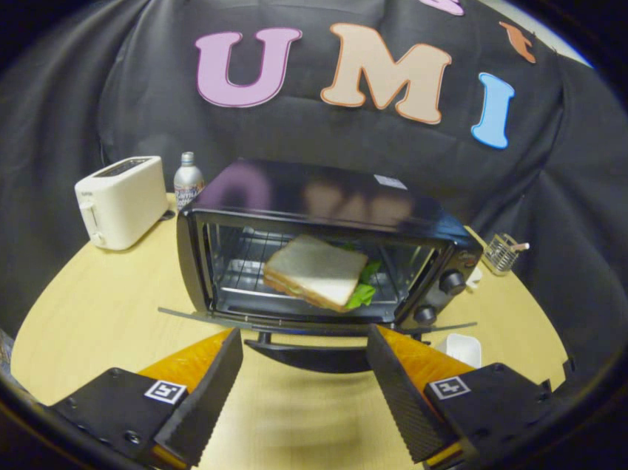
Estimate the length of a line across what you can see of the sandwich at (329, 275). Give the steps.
Actual span ≈ 12.3 cm
Opposite edges: (271, 257), (374, 290)
Apparent span = √((374 - 271)² + (290 - 257)²) = 108 px
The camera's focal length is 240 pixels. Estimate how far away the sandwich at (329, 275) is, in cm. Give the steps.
Depth = focal length · actual span / apparent span = 240 · 12.3 / 108 = 27.3 cm
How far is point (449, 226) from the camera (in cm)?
24.2
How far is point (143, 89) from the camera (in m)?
0.476
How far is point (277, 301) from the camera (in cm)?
29.6
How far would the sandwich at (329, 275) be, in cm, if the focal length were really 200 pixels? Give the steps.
Depth = focal length · actual span / apparent span = 200 · 12.3 / 108 = 22.8 cm
